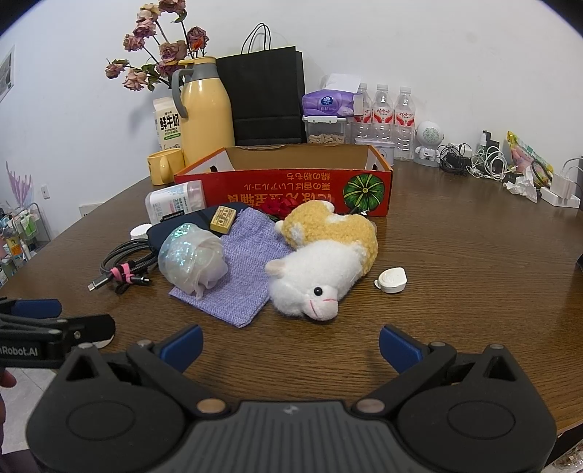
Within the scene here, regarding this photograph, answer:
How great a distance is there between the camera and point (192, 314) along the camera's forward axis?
0.764ft

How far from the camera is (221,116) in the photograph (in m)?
0.580

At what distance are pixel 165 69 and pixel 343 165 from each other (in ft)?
1.804

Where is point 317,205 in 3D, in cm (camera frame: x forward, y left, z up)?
(27.5, -2.7, 6.0)

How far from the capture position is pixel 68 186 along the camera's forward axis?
1.069 meters

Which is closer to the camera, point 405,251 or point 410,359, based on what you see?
point 410,359

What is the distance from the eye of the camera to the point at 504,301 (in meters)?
0.218

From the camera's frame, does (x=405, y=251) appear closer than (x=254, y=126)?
Yes

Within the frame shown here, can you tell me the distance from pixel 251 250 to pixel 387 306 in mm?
157

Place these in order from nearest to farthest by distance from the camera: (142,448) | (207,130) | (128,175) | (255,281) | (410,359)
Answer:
(142,448) → (410,359) → (255,281) → (207,130) → (128,175)

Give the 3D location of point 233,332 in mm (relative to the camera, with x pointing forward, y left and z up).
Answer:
(216, 48, -58)

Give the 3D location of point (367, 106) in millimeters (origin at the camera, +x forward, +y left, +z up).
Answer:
(641, -209, 433)

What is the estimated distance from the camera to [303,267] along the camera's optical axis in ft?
0.693

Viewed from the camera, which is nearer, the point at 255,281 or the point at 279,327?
the point at 279,327

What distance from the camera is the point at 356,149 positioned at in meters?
0.533

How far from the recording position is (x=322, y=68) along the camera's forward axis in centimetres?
64.7

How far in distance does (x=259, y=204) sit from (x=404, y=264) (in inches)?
8.82

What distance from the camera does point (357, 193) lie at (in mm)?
365

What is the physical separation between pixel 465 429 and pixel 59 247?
59.9 centimetres

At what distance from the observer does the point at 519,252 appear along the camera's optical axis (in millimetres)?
289

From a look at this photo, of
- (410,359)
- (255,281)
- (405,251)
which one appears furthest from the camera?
(405,251)

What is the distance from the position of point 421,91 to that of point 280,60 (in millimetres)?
420
